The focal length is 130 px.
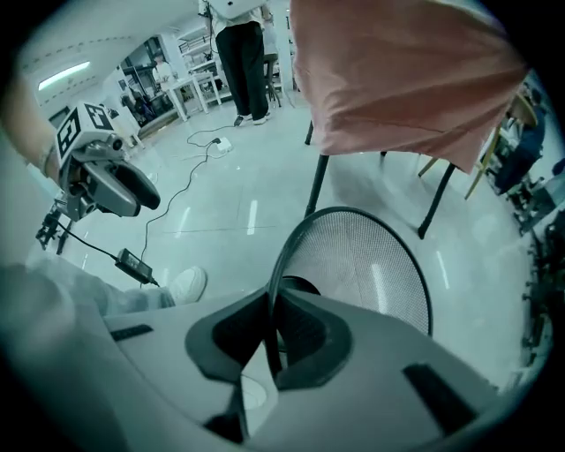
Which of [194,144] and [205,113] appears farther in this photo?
[205,113]

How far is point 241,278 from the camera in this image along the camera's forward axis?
397mm

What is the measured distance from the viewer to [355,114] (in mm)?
192

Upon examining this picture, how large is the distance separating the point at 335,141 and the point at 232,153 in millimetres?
743

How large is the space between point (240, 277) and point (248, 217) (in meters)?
0.226

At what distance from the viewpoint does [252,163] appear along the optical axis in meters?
0.699

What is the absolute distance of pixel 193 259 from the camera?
445 mm

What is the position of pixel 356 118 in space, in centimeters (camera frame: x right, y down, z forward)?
(16.0, -21.2, 20.0)

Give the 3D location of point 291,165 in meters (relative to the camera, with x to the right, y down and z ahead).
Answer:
(0.082, -0.308, 0.651)

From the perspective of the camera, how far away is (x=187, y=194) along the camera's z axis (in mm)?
639

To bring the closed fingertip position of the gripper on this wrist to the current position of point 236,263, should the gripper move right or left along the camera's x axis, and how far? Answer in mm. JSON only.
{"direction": "left", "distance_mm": 125}

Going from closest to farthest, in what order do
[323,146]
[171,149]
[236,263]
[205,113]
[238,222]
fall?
[323,146]
[236,263]
[238,222]
[171,149]
[205,113]

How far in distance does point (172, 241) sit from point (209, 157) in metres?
0.630

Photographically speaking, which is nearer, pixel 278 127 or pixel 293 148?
pixel 293 148

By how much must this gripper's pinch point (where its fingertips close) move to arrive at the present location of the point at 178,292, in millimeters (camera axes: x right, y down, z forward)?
(-291, 155, 223)

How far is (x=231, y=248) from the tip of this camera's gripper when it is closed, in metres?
0.379

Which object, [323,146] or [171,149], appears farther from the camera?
[171,149]

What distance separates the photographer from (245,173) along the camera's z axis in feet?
2.158

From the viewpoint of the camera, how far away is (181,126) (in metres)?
1.673

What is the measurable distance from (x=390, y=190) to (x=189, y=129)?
7.529 feet

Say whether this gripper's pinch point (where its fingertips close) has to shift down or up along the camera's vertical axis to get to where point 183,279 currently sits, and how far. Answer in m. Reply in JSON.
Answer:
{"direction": "down", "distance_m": 0.122}

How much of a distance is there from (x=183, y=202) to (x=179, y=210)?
0.052 meters

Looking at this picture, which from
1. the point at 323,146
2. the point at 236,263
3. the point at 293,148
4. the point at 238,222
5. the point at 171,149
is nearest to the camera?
the point at 323,146

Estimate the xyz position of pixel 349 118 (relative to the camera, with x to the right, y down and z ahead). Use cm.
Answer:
(14.7, -21.4, 20.6)

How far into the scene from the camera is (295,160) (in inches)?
26.46

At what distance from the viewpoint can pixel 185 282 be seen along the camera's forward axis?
0.356 meters

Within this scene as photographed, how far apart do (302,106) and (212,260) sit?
186.1 cm
